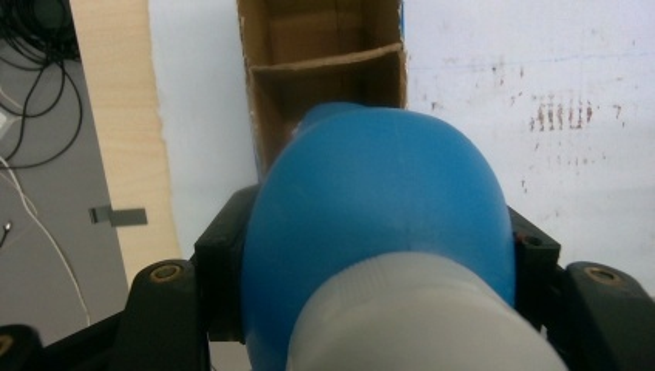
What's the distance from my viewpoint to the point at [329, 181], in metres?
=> 0.074
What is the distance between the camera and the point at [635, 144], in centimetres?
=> 38.7
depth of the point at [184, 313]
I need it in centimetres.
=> 6.0
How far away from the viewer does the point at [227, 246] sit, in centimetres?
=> 7.8
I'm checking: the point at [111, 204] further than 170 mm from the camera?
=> yes
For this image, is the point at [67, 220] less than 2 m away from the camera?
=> yes
